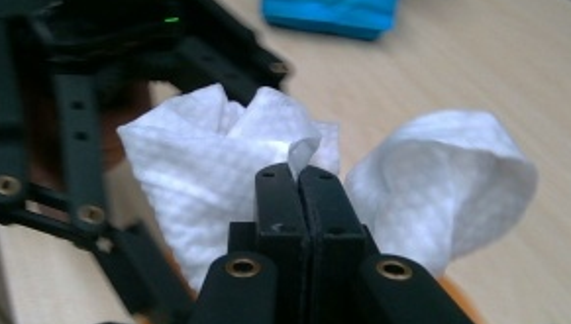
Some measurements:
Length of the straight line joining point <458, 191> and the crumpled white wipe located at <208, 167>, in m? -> 0.055
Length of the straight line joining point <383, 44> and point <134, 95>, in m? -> 0.275
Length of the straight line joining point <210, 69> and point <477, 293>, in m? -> 0.200
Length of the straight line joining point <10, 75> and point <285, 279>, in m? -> 0.099
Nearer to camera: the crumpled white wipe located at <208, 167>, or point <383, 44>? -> crumpled white wipe located at <208, 167>
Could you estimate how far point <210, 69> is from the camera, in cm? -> 15.2
